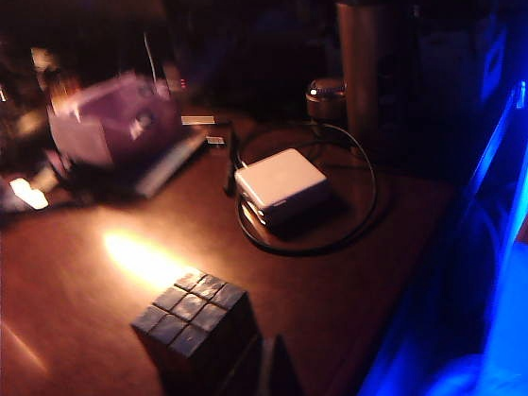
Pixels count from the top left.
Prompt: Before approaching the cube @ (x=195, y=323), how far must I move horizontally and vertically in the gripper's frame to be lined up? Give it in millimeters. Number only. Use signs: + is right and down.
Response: -67, 147

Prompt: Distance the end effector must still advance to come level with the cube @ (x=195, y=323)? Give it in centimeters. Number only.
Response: 12.6

